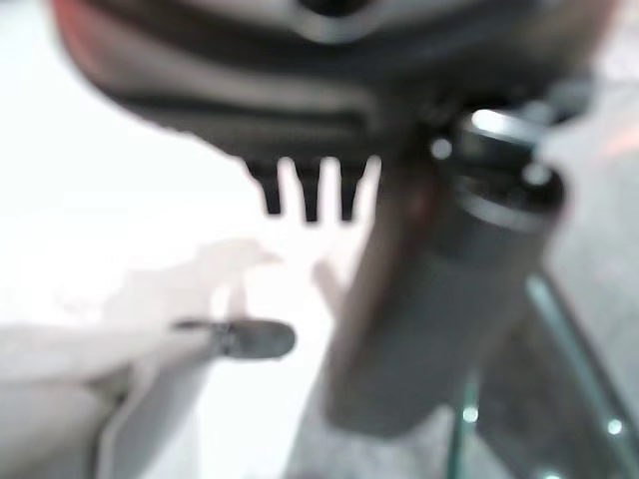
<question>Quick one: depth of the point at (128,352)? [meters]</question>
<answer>The camera is 0.14 m from the point at (128,352).</answer>
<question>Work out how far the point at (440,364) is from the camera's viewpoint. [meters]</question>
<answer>0.07 m from the camera.</answer>
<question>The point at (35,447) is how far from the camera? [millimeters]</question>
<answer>It's roughly 79 mm from the lens.</answer>
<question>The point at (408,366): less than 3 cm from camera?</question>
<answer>No.</answer>
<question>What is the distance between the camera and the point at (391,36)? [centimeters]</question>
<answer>It's roughly 4 cm from the lens.</answer>
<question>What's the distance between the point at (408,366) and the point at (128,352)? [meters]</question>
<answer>I'd say 0.13 m.</answer>
